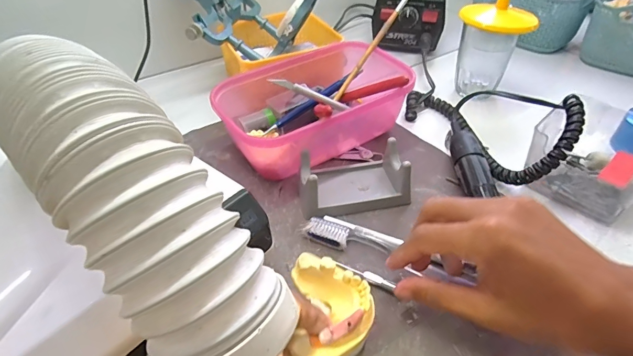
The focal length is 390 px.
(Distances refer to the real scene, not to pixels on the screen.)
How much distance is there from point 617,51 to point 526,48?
0.11 metres

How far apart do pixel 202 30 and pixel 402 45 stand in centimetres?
29.5

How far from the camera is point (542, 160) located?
1.117ft

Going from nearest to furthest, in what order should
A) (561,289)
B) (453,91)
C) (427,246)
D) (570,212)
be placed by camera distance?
(561,289) → (427,246) → (570,212) → (453,91)

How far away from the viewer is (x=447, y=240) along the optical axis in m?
0.23

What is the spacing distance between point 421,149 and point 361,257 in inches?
6.34

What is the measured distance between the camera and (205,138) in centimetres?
42.9

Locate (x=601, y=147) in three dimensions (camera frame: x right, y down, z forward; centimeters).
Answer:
(31.6, -3.4, 43.6)

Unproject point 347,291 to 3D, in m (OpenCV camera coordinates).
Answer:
(0.020, 0.074, 0.255)

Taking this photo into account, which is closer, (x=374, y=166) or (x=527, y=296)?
(x=527, y=296)

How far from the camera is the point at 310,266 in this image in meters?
0.27

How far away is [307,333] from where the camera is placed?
230 millimetres

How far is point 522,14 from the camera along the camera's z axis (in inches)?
17.46

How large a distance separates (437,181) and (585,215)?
5.02 inches

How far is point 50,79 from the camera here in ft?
0.49

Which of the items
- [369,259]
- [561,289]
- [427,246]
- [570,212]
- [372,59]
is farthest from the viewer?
[372,59]

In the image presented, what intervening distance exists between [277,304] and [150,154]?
7.7cm

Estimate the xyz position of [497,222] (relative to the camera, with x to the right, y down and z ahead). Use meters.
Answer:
(0.100, 0.024, 0.218)

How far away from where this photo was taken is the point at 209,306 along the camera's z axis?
14.1 centimetres

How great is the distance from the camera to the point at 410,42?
23.15 inches

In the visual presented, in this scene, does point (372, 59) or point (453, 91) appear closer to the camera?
point (372, 59)

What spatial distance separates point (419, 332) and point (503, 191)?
17.4 cm

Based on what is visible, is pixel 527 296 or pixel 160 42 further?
pixel 160 42
